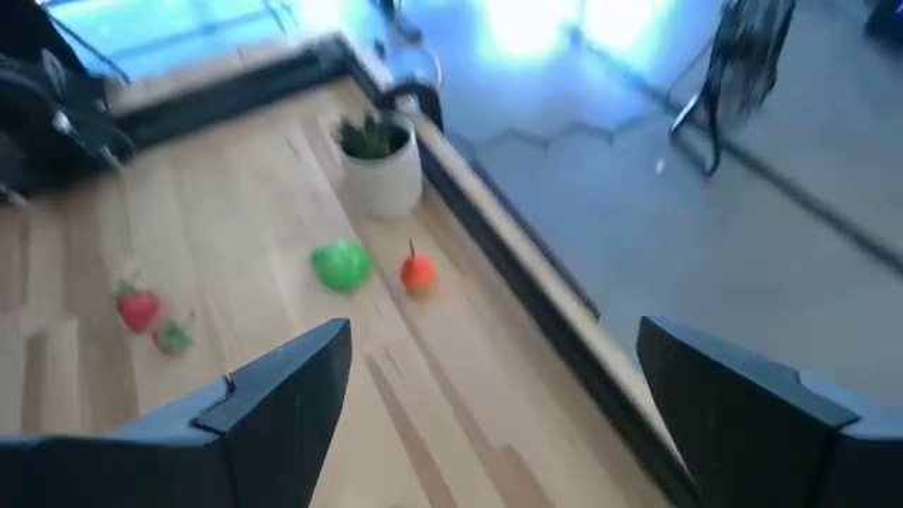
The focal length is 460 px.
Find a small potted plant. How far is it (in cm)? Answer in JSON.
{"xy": [377, 146], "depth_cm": 43.4}
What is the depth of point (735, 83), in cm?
157.0
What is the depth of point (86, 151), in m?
0.531
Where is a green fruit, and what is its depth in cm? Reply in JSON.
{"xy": [340, 260], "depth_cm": 42.1}
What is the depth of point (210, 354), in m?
0.394
